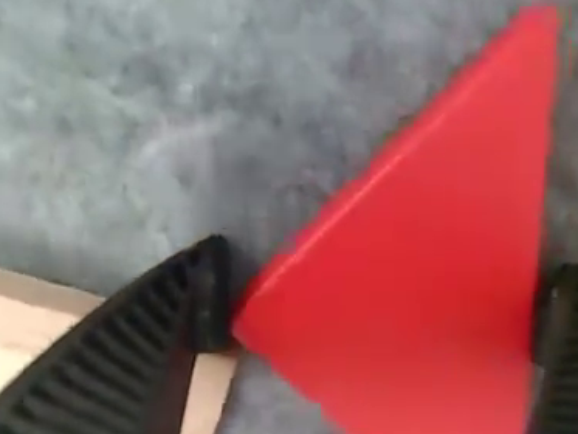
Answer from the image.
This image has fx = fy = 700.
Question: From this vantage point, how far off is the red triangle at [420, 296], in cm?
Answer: 11.7

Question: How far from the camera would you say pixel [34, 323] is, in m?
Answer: 0.115

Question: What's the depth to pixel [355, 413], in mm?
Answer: 127

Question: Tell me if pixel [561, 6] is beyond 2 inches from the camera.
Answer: yes

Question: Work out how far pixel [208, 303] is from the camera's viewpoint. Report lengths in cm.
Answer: 11.1

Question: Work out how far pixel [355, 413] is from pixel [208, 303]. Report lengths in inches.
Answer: 1.4

